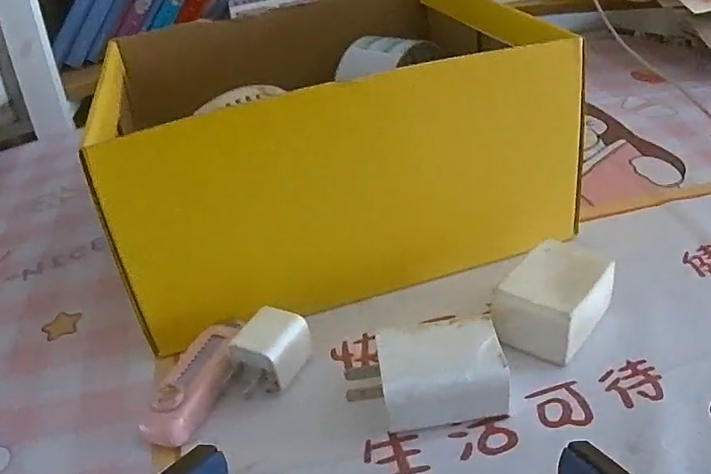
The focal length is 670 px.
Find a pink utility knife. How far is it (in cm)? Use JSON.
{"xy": [187, 387], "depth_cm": 28.3}
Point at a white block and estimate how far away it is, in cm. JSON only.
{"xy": [554, 298], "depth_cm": 28.5}
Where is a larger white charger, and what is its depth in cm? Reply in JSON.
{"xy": [443, 380], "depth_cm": 25.9}
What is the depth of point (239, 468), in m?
0.263
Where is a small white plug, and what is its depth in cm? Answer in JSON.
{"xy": [269, 349], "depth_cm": 28.3}
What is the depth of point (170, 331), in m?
0.313
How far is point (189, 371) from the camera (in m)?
0.291
